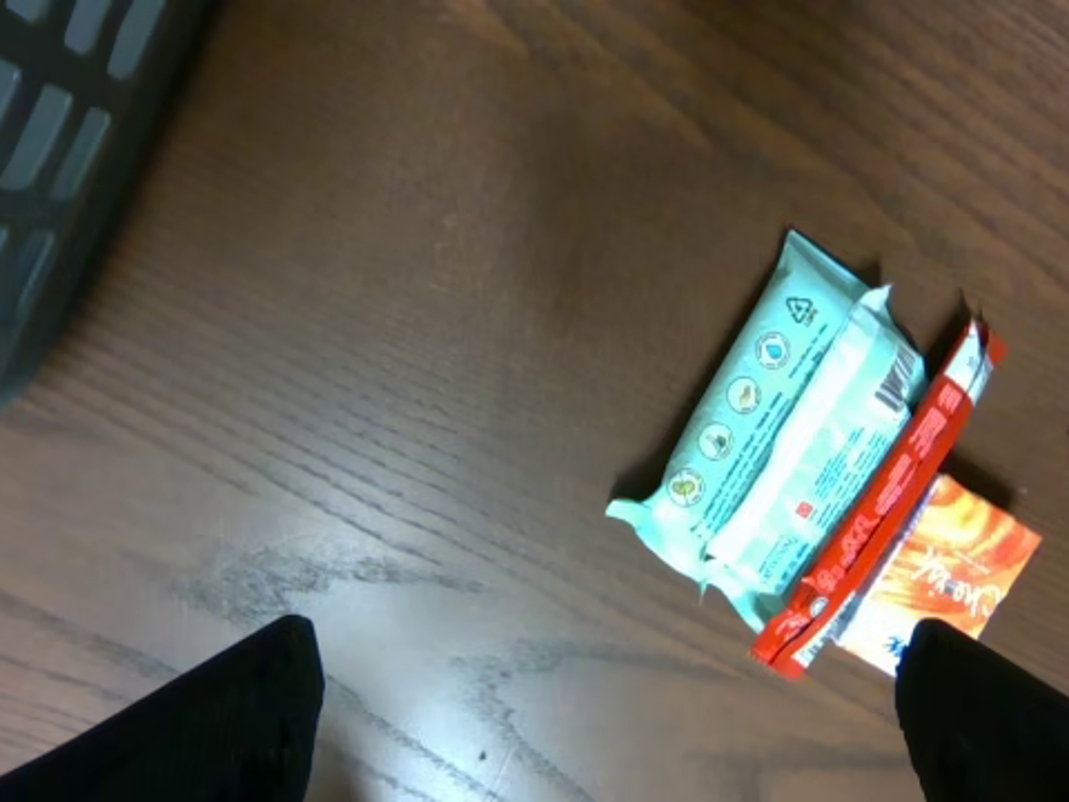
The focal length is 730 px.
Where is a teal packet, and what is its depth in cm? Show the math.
Position in the image: (800, 419)
Endpoints: (685, 573), (872, 291)
Size in the image = √((872 - 685)² + (573 - 291)²) = 338 px
Actual size ≈ 12.2 cm
Depth = focal length × actual size / size in the image = 730 × 12.2 / 338 = 26.3 cm
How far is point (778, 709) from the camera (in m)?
0.290
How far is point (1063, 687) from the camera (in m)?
0.306
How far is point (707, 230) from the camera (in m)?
0.267
